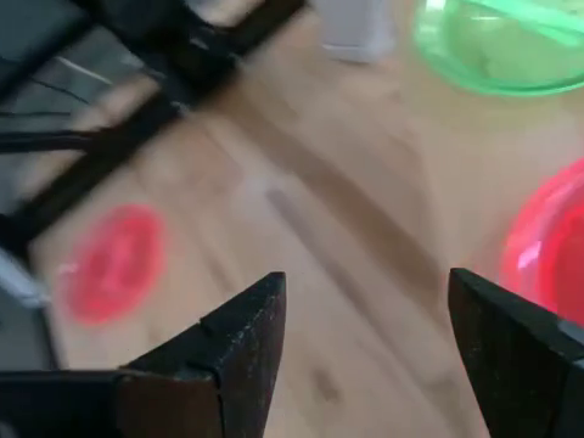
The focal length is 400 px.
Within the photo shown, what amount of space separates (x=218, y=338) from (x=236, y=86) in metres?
0.572

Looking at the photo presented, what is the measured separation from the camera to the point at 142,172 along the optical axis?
1.956ft

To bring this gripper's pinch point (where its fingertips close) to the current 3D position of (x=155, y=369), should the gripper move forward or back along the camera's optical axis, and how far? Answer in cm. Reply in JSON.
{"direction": "back", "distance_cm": 4.9}

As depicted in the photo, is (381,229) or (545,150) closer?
(545,150)

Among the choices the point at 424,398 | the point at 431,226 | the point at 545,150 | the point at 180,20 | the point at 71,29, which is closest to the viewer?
the point at 545,150

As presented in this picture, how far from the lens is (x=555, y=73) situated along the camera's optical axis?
0.760 feet

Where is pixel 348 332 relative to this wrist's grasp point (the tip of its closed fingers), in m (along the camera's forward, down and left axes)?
(0.264, 0.089, -0.033)

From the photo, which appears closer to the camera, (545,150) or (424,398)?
(545,150)

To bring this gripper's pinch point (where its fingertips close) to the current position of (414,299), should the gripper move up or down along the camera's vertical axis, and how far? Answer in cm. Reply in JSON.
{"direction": "down", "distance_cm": 5.6}

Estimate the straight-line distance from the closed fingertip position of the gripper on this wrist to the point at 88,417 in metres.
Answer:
0.080

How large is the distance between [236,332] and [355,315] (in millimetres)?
322

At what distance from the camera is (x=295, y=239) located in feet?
1.445

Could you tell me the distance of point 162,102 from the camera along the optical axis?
62.1 centimetres

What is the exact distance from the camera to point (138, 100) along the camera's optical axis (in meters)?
0.664

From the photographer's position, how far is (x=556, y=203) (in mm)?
190

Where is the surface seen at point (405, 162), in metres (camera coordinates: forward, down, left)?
(0.422, -0.062, -0.125)

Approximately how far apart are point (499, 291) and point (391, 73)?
45.1 centimetres

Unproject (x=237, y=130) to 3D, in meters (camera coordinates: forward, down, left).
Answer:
(0.552, -0.121, 0.072)

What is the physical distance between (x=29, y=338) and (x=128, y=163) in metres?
0.269

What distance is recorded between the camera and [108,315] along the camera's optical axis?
50.4cm

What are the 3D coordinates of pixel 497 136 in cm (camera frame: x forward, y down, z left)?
(23.3, -5.1, -12.7)

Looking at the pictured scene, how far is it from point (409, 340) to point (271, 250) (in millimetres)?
179

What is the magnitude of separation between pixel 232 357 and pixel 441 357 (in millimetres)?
313

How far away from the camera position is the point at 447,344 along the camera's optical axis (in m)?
0.331

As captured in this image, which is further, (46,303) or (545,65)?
(46,303)

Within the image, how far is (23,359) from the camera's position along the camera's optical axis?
1.764ft

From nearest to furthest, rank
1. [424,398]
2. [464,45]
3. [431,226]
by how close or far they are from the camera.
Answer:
[464,45] → [424,398] → [431,226]
